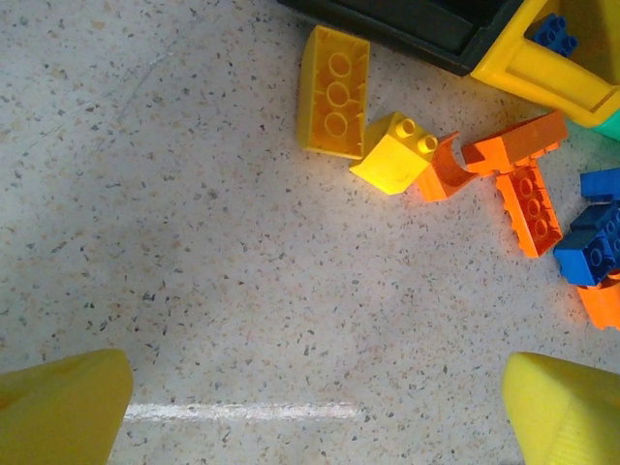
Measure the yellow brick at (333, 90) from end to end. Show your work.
Real size: about 6.4 cm
Edges: (329, 153), (337, 31)
Size in pixels = sqrt((337 - 329)^2 + (153 - 31)^2) = 122 px
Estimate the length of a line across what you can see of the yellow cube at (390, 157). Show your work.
Real size: about 4.1 cm
Edges: (373, 185), (413, 121)
Size in pixels = sqrt((413 - 373)^2 + (185 - 121)^2) = 75 px
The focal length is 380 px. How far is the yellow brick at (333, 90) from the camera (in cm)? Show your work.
Depth = focal length * real size / size in pixels = 380 * 6.4 / 122 = 19.9 cm
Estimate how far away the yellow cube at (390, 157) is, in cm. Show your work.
Depth = focal length * real size / size in pixels = 380 * 4.1 / 75 = 20.8 cm
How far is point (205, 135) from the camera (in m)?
0.19
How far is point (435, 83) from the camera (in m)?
0.25
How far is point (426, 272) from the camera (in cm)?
23.9
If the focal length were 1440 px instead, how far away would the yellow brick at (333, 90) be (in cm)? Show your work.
Depth = focal length * real size / size in pixels = 1440 * 6.4 / 122 = 75.5 cm
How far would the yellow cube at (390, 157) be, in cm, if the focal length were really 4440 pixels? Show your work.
Depth = focal length * real size / size in pixels = 4440 * 4.1 / 75 = 242.7 cm
